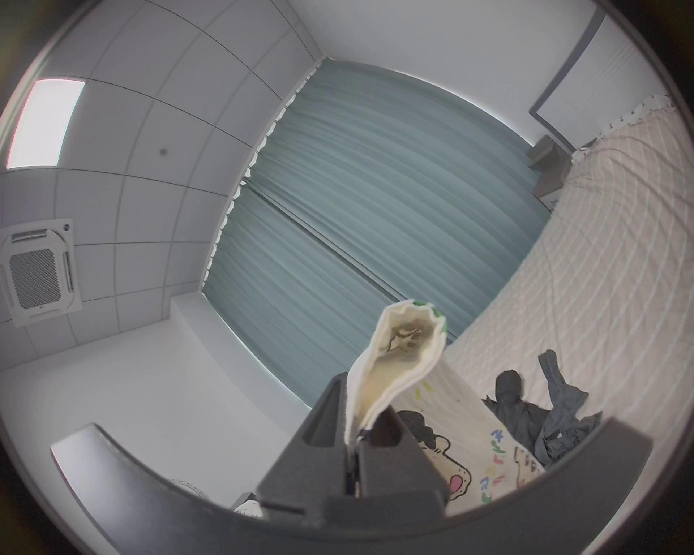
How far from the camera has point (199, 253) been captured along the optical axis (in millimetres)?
1897

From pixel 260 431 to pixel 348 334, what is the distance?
4.726 ft

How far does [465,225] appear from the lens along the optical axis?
1.22 meters

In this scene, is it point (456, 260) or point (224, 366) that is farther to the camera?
point (224, 366)

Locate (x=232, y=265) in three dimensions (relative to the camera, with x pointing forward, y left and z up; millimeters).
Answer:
(1950, 1315, 142)

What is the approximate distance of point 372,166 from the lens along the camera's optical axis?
1.36 meters

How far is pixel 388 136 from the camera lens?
1.28 metres

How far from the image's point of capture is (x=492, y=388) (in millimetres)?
565

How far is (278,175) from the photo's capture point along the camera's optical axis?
5.352ft

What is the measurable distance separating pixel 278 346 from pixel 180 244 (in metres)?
1.56

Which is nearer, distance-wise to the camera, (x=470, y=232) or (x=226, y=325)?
(x=470, y=232)

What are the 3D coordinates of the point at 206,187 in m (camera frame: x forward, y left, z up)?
(1.490, 1.414, 0.905)

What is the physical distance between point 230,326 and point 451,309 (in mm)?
2442

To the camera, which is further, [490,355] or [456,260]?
[456,260]

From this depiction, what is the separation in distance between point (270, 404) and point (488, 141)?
3.13 metres

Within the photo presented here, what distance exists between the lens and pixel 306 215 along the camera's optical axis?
5.198 ft

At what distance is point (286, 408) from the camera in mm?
1693

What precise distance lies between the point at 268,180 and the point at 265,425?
8.138ft

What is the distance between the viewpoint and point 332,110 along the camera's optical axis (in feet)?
4.54

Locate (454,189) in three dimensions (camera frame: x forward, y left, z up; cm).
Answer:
(120.3, -80.6, 65.7)

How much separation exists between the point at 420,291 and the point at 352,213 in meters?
0.82

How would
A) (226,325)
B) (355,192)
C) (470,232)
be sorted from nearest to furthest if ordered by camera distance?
(470,232)
(355,192)
(226,325)

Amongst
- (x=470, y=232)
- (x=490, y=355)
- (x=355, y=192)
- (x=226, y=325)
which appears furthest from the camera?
(x=226, y=325)
